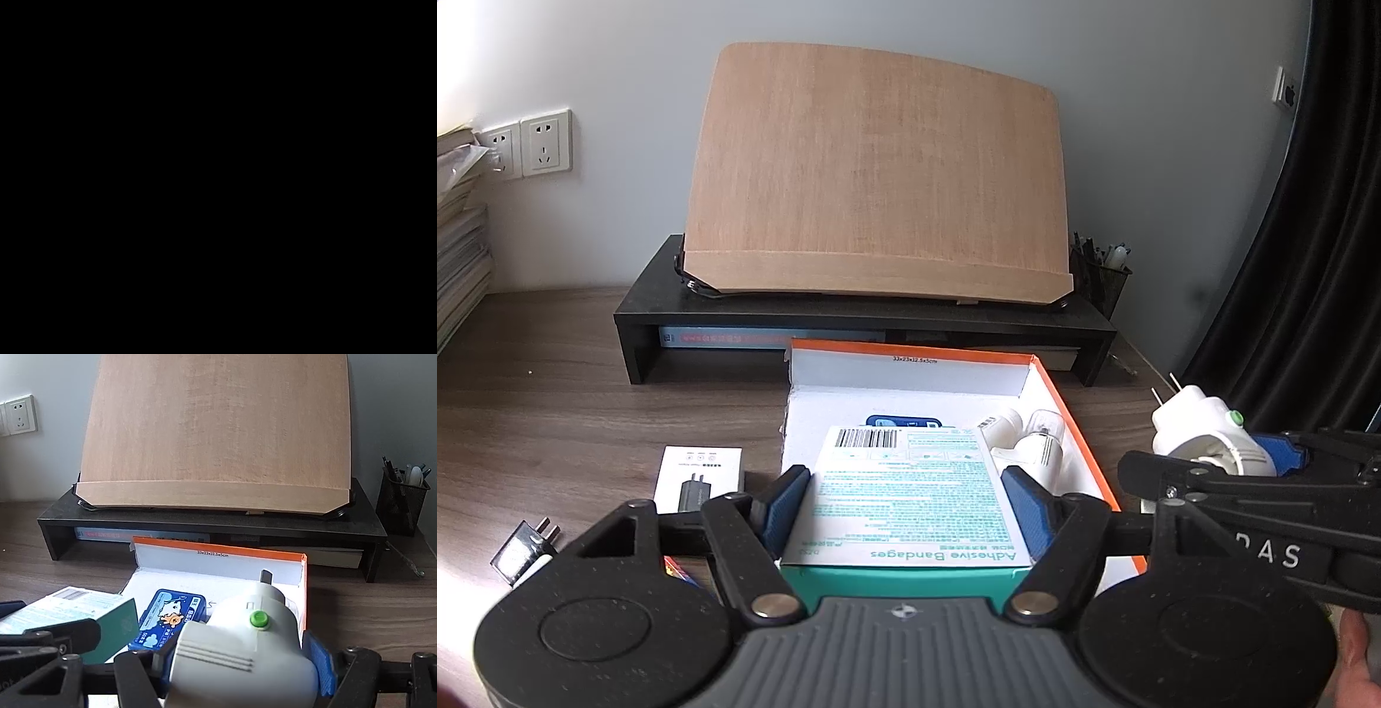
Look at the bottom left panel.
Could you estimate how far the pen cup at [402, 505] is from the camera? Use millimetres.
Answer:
473 mm.
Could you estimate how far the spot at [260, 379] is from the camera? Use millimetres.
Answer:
419 mm.
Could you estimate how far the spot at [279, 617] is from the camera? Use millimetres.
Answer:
116 mm.
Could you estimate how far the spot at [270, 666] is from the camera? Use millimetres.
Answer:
95 mm.
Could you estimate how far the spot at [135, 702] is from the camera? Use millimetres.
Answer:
64 mm.
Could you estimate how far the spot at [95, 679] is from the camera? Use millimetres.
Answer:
83 mm.
